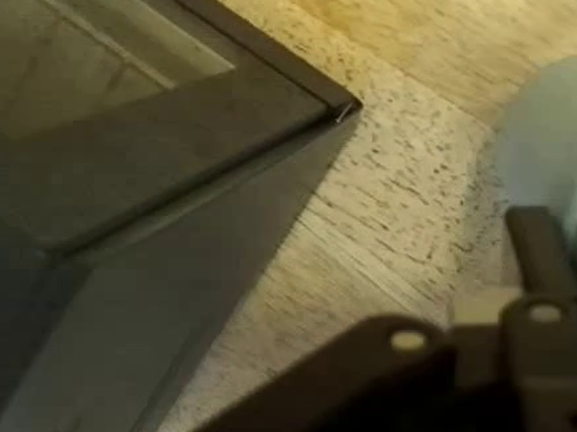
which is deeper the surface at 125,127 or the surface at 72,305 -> The surface at 125,127.
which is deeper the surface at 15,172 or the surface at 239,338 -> The surface at 239,338.
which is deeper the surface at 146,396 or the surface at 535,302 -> The surface at 146,396.
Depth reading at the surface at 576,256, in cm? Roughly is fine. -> 16 centimeters.
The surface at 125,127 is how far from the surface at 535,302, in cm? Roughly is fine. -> 12 centimeters.
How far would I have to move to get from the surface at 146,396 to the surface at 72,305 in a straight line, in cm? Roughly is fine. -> 13 centimeters.
